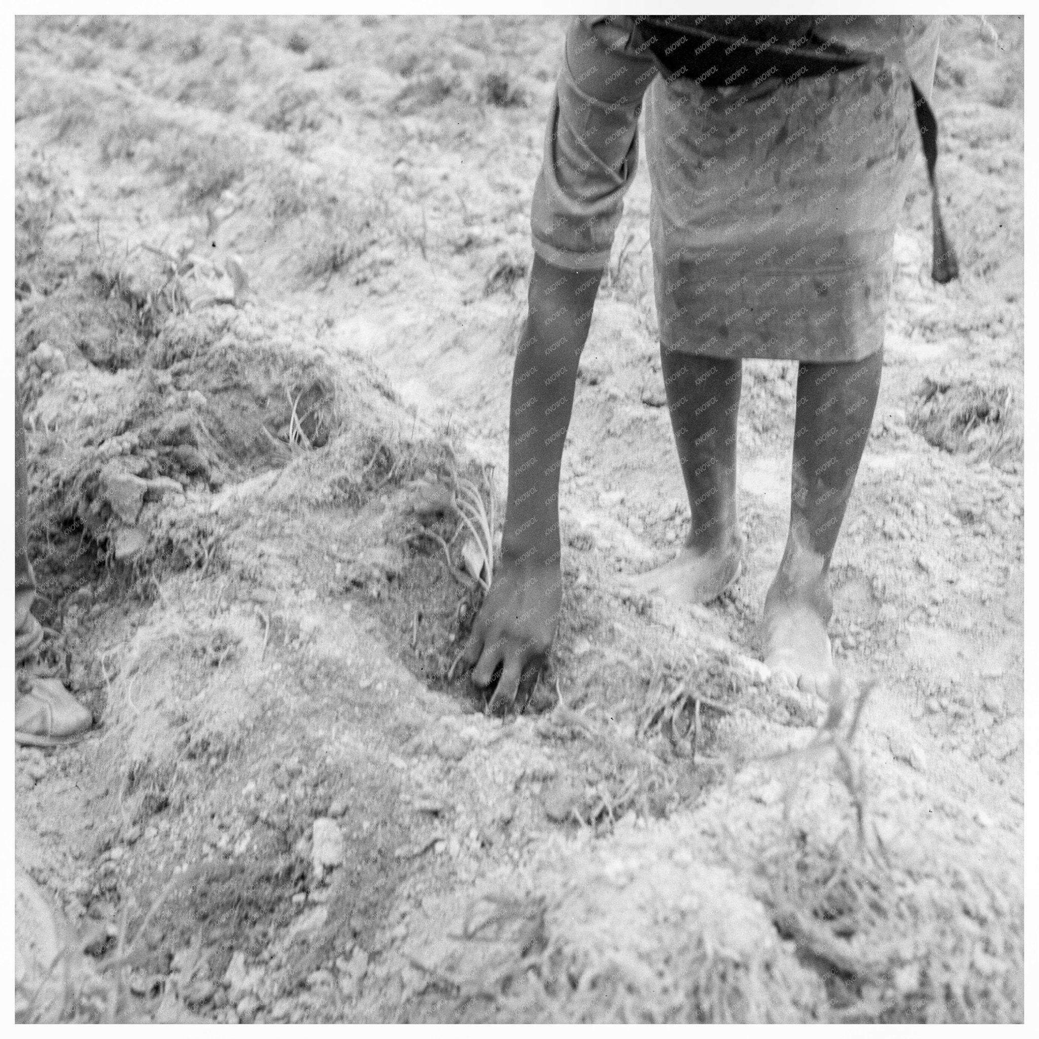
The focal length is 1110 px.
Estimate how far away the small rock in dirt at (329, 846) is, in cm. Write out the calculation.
Edges: (328, 817), (325, 868)
Physical size ≈ 7.9 cm
Size in pixels = sqrt((328 - 325)^2 + (868 - 817)^2) = 51 px
Depth = focal length * physical size / size in pixels = 1110 * 7.9 / 51 = 171.9 cm
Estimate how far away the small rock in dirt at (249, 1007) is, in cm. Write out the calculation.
Edges: (248, 994), (248, 1023)
Physical size ≈ 4.1 cm
Size in pixels = 1023 - 994 = 29 px
Depth = focal length * physical size / size in pixels = 1110 * 4.1 / 29 = 156.9 cm
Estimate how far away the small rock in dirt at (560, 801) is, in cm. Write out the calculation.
Edges: (562, 773), (562, 822)
Physical size ≈ 7.5 cm
Size in pixels = 822 - 773 = 49 px
Depth = focal length * physical size / size in pixels = 1110 * 7.5 / 49 = 169.9 cm
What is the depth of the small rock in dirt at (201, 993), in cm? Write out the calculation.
Edges: (184, 992), (215, 992)
Physical size ≈ 4.4 cm
Size in pixels = 215 - 184 = 31 px
Depth = focal length * physical size / size in pixels = 1110 * 4.4 / 31 = 157.5 cm
